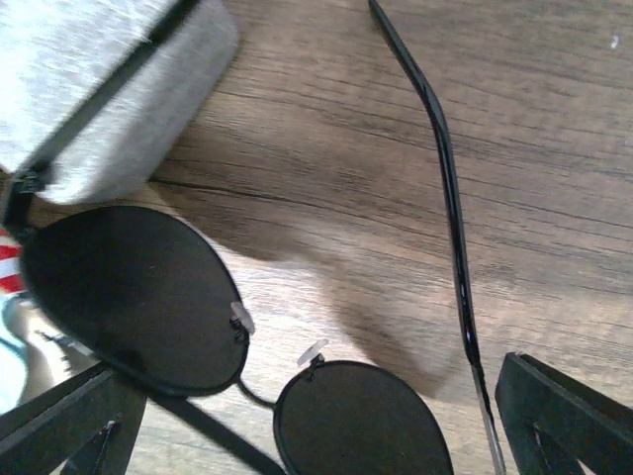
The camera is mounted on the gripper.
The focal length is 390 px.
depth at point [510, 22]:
10.4cm
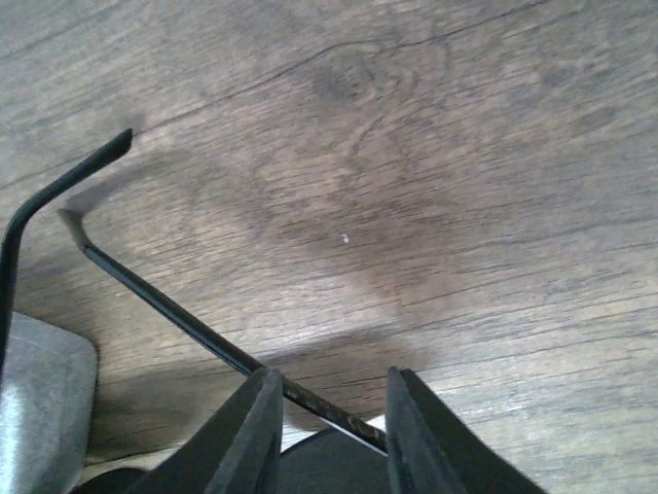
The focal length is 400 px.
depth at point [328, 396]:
13.4cm
